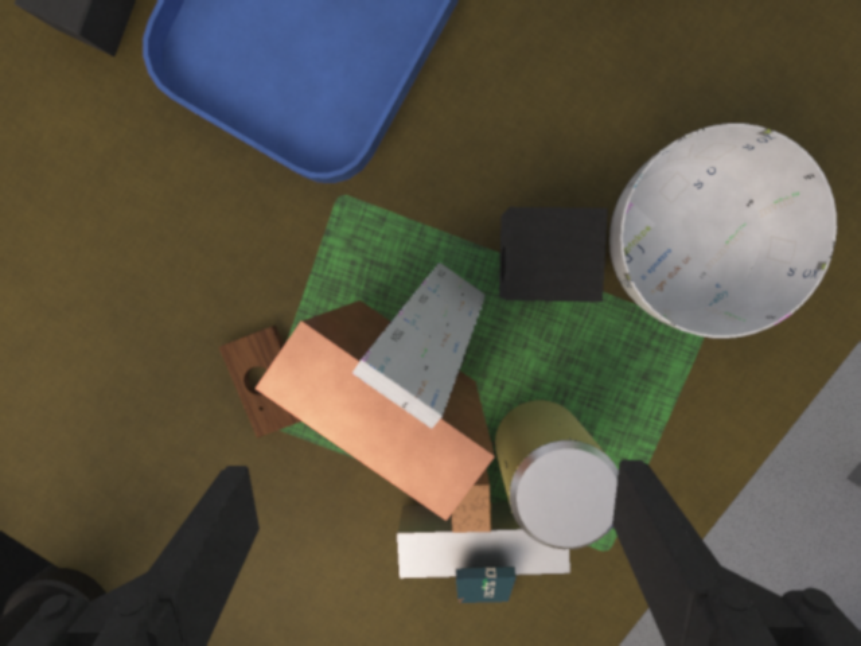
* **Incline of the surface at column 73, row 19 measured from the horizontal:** 1°
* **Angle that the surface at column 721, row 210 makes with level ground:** 0°
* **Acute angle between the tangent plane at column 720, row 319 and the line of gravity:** 15°
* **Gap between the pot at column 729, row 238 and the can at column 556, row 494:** 3.8 inches
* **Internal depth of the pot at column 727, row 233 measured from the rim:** 2.4 inches
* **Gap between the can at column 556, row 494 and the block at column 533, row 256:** 3.4 inches
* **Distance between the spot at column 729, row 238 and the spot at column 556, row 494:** 10.0 inches
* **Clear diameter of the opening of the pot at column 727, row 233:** 5.6 inches
